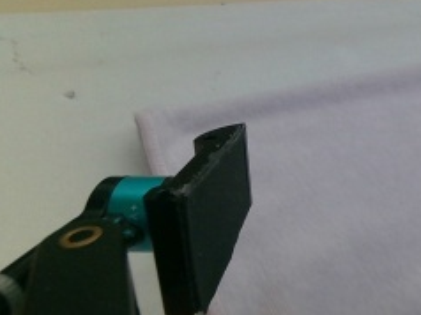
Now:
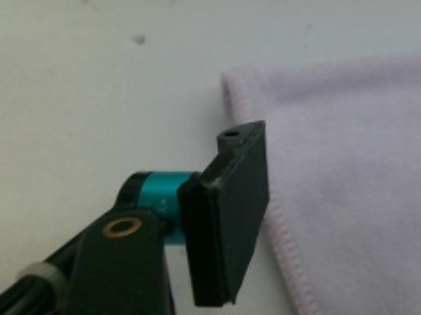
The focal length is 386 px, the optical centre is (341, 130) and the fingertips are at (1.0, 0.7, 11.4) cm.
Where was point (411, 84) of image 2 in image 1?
[300, 110]
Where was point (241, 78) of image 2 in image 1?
[149, 115]
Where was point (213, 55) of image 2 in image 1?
[134, 102]
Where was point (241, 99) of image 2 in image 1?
[149, 131]
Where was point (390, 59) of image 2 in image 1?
[283, 92]
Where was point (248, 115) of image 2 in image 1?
[156, 143]
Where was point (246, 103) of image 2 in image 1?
[154, 133]
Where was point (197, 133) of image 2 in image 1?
[119, 162]
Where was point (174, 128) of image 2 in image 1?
[99, 160]
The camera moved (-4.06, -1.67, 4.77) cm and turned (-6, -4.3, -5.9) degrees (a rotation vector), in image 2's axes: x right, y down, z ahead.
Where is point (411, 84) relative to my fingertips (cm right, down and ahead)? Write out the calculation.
Same point in image 1: (300, 110)
Lens distortion: small
Without the rotation = (300, 110) rotated by (6, 4.3, 5.9) degrees = (333, 67)
Shift in x = 333 - 411 = -78 px
Pixels from centre = 333 - 341 = -8 px
Depth = (focal length * move right - pixels from centre * move ahead) / shift = (386 * (-4.06) - (-8) * 4.77) / (-78) = (-1567.16 - (-38.16)) / (-78) = -1529 / (-78) = 19.6 cm
Right of the camera = (x - centre x) * depth / focal length = (411 - 341) * 19.6 / 386 = 3.6 cm
Down from the camera = (y - centre y) * depth / focal length = (84 - 130) * 19.6 / 386 = -2.3 cm
Offset = (right, down, depth) - fingertips = (3.6, -2.3, 19.6) - (1.0, 0.7, 11.4) = (2.6, -3.0, 8.2) cm
If I closed now, would that point be between the fingertips? no
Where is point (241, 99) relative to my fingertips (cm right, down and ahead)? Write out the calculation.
Same point in image 1: (149, 131)
Lens distortion: small
Without the rotation = (149, 131) rotated by (6, 4.3, 5.9) degrees = (185, 73)
Shift in x = 185 - 241 = -56 px
Pixels from centre = 185 - 341 = -156 px
Depth = (focal length * move right - pixels from centre * move ahead) / shift = (386 * (-4.06) - (-156) * 4.77) / (-56) = (-1567.16 - (-744.12)) / (-56) = -823.04 / (-56) = 14.7 cm
Right of the camera = (x - centre x) * depth / focal length = (241 - 341) * 14.7 / 386 = -3.8 cm
Down from the camera = (y - centre y) * depth / focal length = (99 - 130) * 14.7 / 386 = -1.2 cm
Offset = (right, down, depth) - fingertips = (-3.8, -1.2, 14.7) - (1.0, 0.7, 11.4) = (-4.8, -1.9, 3.3) cm
If I closed now, would that point be between the fingertips? no
